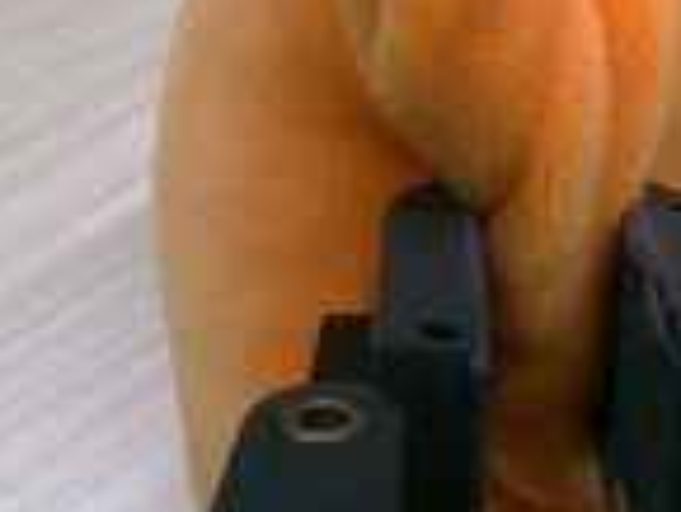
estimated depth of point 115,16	25.6 centimetres
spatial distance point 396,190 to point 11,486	10.5 centimetres
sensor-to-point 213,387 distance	11.9 centimetres
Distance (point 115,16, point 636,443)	20.3 centimetres
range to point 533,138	9.1 centimetres
